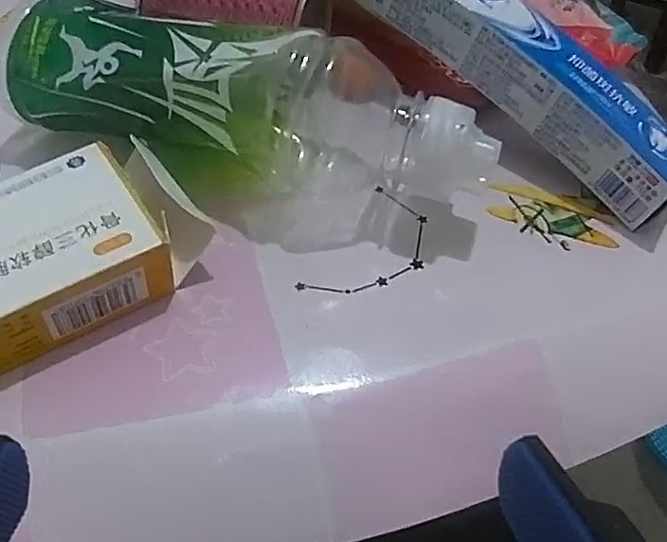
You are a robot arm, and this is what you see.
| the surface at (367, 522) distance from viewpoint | 18.0 centimeters |
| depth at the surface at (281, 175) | 24.7 centimeters |
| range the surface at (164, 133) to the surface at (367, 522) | 17.4 centimeters |
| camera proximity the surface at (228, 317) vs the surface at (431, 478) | The surface at (431, 478) |
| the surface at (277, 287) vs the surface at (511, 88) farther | The surface at (511, 88) |
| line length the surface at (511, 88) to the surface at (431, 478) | 18.8 centimeters |
